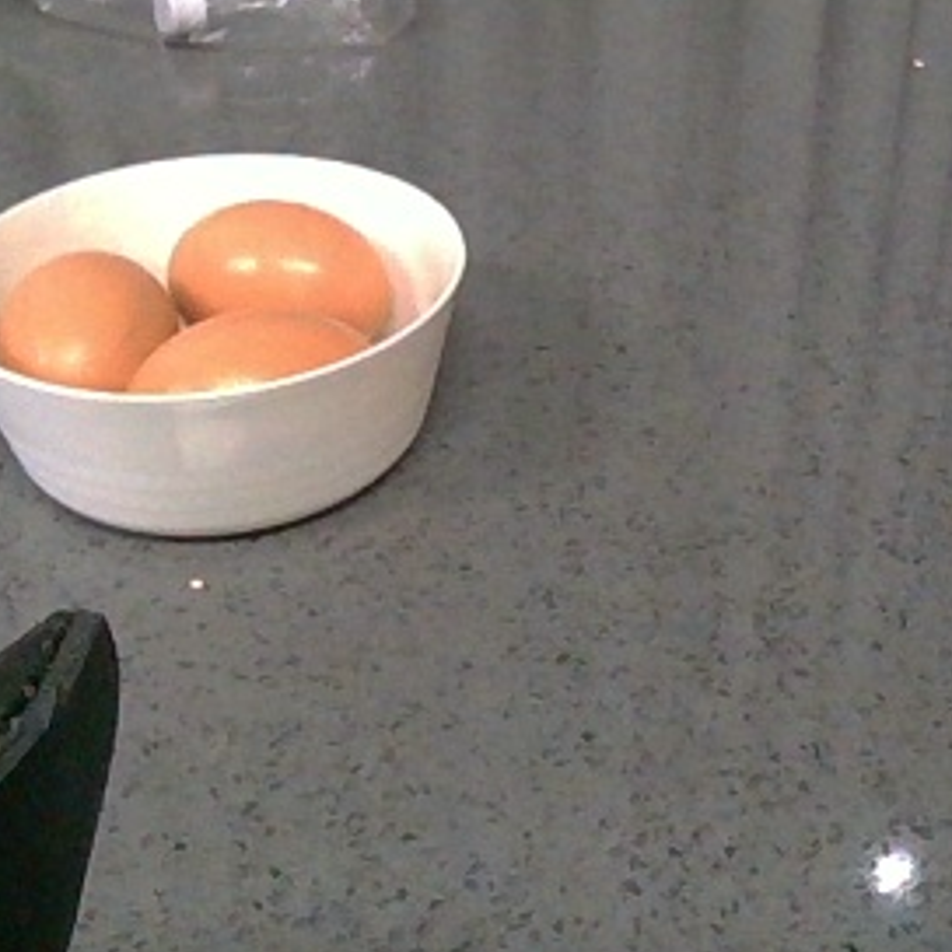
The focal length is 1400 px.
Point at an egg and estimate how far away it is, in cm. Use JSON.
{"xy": [89, 313], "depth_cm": 31.4}
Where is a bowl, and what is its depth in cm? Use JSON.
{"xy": [187, 467], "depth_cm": 28.9}
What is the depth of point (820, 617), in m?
0.292
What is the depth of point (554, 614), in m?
0.293
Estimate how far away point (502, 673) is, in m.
0.277
